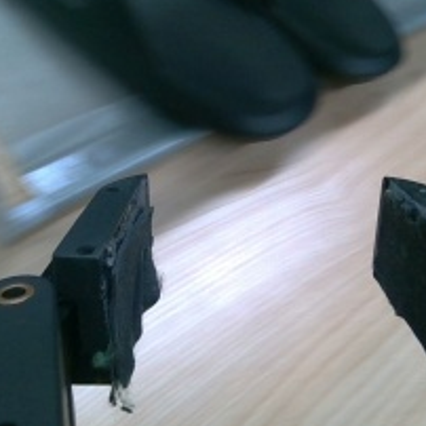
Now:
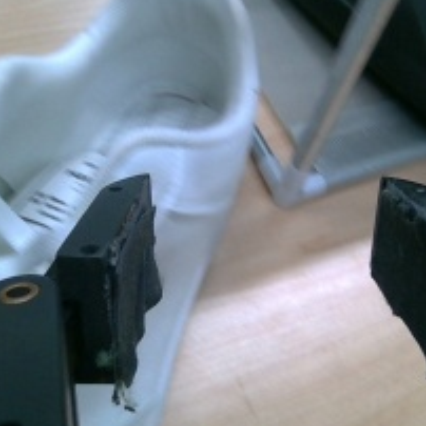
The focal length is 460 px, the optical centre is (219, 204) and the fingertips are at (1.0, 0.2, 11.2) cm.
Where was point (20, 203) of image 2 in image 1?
out of view
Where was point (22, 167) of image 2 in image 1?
out of view
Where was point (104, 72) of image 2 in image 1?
out of view
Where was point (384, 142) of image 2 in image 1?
[127, 144]
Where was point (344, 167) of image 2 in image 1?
[79, 181]
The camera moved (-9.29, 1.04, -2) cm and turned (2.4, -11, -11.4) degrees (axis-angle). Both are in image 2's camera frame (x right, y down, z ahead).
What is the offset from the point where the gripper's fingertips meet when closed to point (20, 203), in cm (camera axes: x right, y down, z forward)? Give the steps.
In image 1: out of view, so can't triangulate
Depth by eye ≈ 20.8 cm
Right of the camera = (x - centre x) * depth / focal length = (20 - 219) * 20.8 / 460 = -9.0 cm
Down from the camera = (y - centre y) * depth / focal length = (203 - 204) * 20.8 / 460 = 0.0 cm
From the fingertips = (right, down, depth) - fingertips = (-9.0, 0.0, 20.8) - (1.0, 0.2, 11.2) = (-10.0, -0.2, 9.6) cm
Between the fingers? no
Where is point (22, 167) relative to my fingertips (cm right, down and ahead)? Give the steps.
In image 1: out of view, so can't triangulate
Depth by eye ≈ 20.9 cm
Right of the camera = (x - centre x) * depth / focal length = (22 - 219) * 20.9 / 460 = -9.0 cm
Down from the camera = (y - centre y) * depth / focal length = (167 - 204) * 20.9 / 460 = -1.7 cm
From the fingertips = (right, down, depth) - fingertips = (-9.0, -1.7, 20.9) - (1.0, 0.2, 11.2) = (-10.0, -1.9, 9.7) cm
Between the fingers? no
